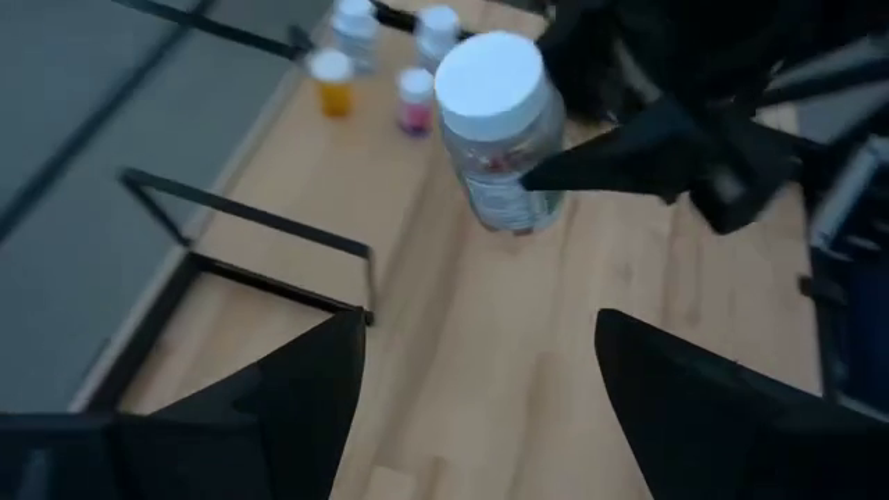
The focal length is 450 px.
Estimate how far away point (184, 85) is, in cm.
167.1
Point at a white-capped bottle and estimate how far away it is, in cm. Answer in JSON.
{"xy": [353, 22], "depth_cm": 53.2}
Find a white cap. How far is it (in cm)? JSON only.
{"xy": [492, 89], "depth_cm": 20.3}
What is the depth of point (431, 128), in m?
0.566
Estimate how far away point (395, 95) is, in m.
0.582
